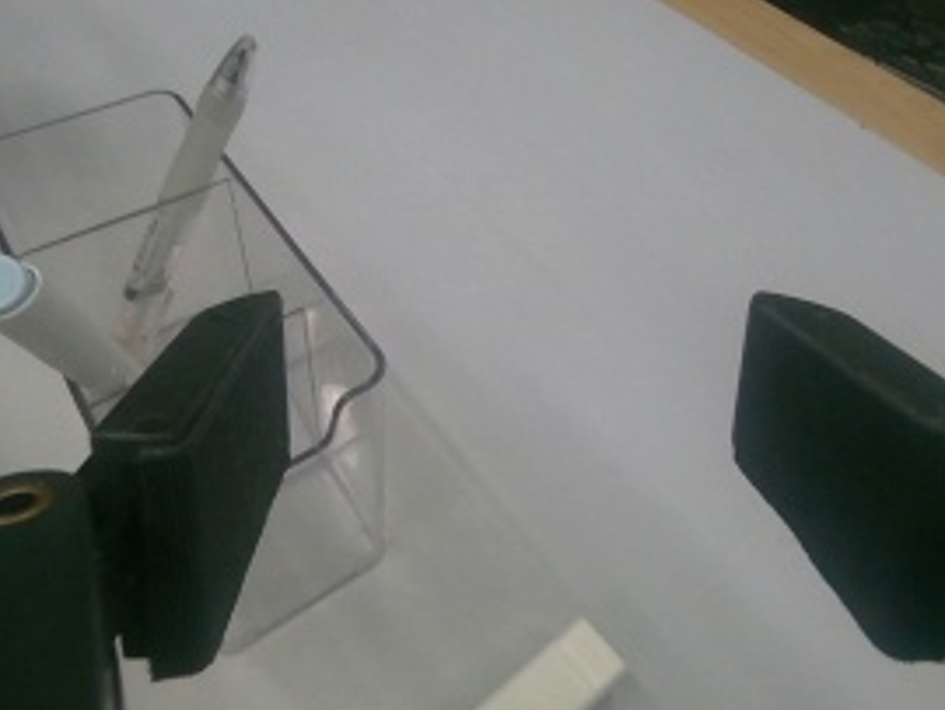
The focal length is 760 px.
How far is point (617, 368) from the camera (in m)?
0.297
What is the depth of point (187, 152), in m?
0.205
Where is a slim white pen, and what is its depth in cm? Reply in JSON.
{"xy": [222, 99], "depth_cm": 19.4}
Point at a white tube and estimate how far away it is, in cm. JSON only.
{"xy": [26, 309], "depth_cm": 13.1}
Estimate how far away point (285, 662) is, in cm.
22.1
